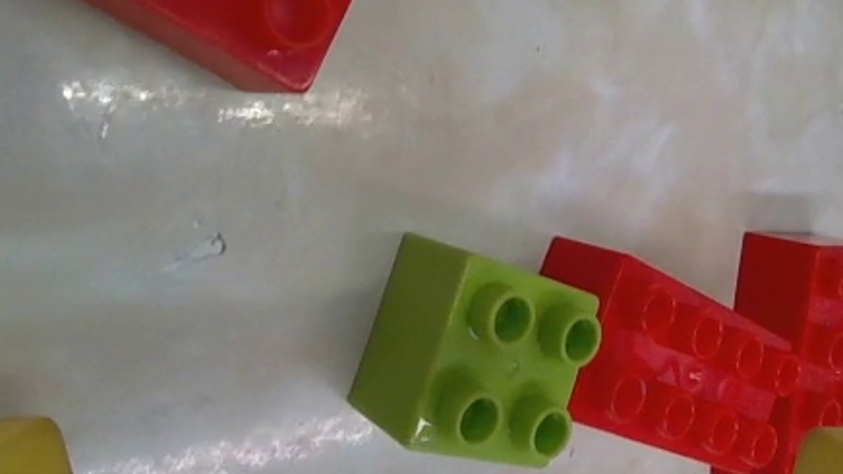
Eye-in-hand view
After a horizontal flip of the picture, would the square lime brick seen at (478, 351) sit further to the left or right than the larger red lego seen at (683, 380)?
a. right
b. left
a

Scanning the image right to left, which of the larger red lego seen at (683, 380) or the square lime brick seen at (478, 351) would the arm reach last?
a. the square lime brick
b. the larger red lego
a

